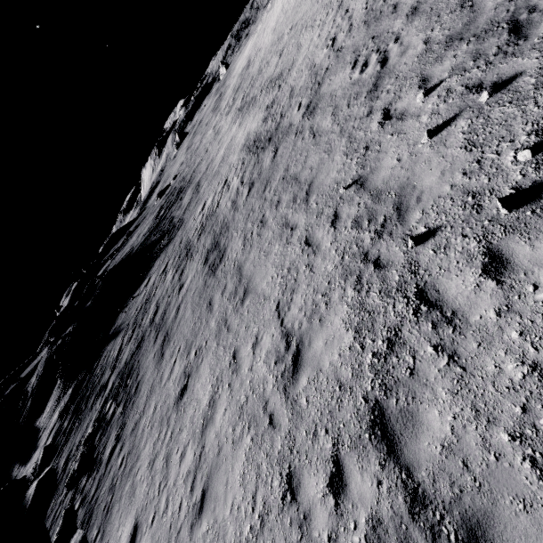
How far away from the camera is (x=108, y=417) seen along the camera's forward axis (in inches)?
598

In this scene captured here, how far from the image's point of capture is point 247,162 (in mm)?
17998

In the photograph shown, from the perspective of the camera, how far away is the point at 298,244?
8.80 metres

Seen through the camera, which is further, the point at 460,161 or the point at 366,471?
the point at 460,161

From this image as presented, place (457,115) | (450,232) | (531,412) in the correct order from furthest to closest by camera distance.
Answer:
(457,115)
(450,232)
(531,412)

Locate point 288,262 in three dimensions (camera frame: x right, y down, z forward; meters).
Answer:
(0.52, -0.28, 8.77)

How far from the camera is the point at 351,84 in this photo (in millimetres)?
10998

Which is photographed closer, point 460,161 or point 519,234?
point 519,234

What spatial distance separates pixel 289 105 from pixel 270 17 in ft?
148

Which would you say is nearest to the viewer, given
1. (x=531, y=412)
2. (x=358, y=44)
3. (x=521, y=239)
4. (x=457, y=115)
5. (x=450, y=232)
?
(x=531, y=412)

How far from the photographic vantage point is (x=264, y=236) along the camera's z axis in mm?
11013

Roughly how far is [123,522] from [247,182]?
15.4 meters

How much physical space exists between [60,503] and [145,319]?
10.1 m

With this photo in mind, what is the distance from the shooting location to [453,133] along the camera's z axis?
19.7 ft

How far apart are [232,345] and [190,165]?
46.7 m

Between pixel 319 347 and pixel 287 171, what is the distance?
332 inches

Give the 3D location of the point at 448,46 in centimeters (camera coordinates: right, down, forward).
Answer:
(447, -569, 739)

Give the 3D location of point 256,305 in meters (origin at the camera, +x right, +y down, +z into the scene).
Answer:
(-0.48, 1.10, 9.10)

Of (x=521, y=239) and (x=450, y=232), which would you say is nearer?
(x=521, y=239)

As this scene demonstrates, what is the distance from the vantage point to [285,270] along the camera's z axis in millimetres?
8729

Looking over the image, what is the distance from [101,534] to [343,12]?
26.3m

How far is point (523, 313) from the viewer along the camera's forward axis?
146 inches

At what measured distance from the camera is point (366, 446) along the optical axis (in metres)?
4.47
